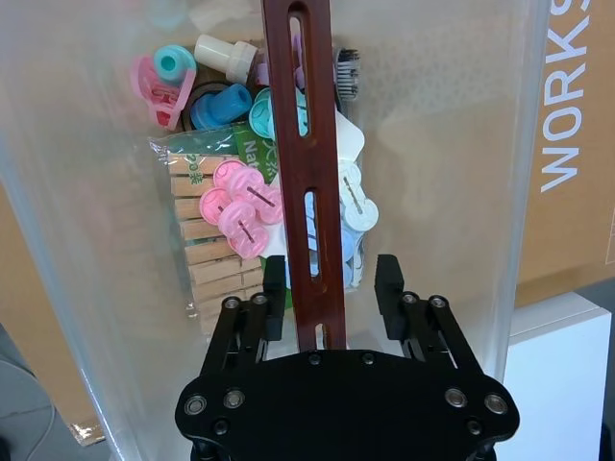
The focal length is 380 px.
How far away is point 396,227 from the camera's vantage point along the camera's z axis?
13.29 inches

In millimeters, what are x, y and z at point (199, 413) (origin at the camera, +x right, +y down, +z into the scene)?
(-30, 51, 105)

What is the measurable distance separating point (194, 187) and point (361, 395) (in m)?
0.181

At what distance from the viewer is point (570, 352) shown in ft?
1.267

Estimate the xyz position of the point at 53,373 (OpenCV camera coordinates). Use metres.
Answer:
(-0.216, 0.122, 0.320)

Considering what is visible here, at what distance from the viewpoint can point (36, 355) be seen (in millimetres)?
313

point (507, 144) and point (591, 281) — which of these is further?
point (591, 281)

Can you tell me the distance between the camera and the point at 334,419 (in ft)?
0.335

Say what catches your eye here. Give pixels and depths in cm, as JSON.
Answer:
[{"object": "cardboard sheet", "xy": [566, 240], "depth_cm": 38.1}]

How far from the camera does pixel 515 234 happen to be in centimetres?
36.3

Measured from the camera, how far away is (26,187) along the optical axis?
0.269 m

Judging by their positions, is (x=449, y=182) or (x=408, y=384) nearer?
(x=408, y=384)

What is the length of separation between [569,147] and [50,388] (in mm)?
512

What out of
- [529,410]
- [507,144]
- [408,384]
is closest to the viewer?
[408,384]

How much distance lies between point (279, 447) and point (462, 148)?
298 mm

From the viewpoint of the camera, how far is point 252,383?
0.113 meters

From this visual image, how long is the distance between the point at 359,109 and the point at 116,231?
21.2 cm

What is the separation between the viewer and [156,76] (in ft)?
0.770
